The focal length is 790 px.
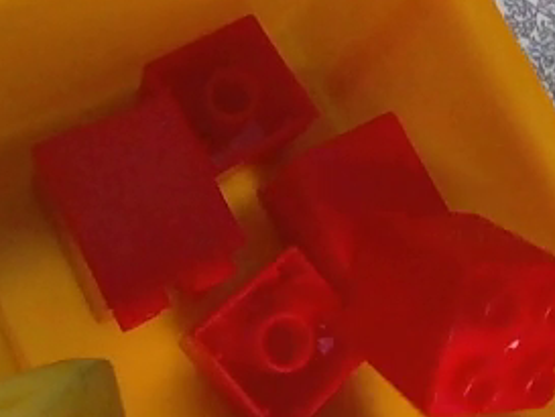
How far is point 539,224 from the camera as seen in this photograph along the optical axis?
0.17 metres

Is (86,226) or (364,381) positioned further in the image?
(364,381)

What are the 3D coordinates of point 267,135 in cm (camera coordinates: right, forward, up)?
(-0.2, 19.9, 1.8)

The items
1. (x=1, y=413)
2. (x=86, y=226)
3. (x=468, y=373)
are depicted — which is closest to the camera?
(x=1, y=413)

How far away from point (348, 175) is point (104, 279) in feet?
0.19

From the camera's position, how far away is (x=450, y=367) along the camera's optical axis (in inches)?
6.01

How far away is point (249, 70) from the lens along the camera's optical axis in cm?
20.1

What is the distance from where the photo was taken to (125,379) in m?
0.20

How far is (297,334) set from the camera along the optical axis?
19.1 cm

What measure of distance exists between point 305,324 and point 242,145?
0.149 feet

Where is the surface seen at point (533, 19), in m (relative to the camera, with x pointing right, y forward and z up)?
(0.088, 0.258, 0.065)

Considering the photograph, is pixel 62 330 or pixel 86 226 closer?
pixel 86 226

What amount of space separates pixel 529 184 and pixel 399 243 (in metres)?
0.03

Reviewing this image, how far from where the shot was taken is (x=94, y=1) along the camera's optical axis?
151 millimetres

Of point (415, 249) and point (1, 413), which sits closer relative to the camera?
point (1, 413)

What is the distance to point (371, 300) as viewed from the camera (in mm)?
179

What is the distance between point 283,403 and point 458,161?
0.07 meters

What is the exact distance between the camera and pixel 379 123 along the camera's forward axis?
0.20m

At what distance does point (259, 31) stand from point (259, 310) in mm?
69

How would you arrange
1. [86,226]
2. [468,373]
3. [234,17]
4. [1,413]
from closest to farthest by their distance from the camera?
[1,413]
[468,373]
[86,226]
[234,17]

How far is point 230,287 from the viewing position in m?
0.21

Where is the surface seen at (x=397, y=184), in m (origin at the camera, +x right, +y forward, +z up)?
(0.030, 0.195, 0.006)

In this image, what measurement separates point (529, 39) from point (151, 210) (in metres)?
0.15
